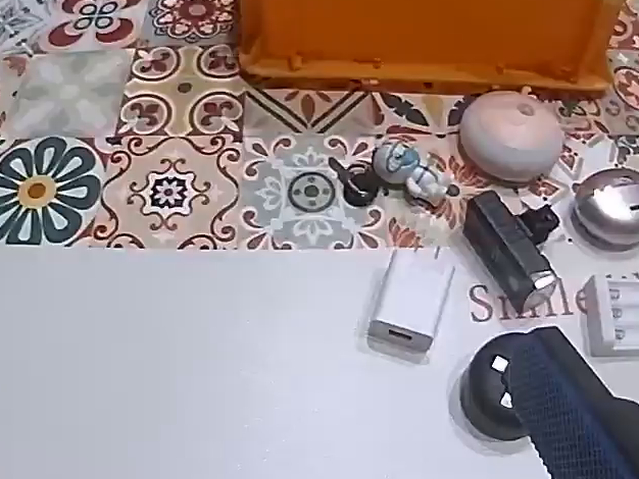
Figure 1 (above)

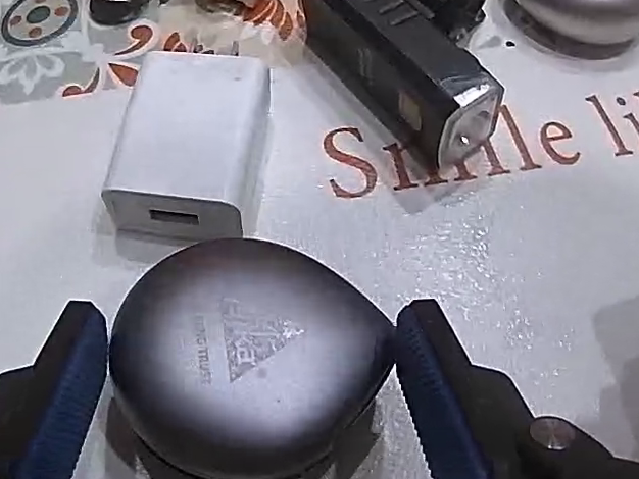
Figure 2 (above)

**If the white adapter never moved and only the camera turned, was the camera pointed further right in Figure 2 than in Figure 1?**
yes

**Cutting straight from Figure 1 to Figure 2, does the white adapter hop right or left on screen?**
left

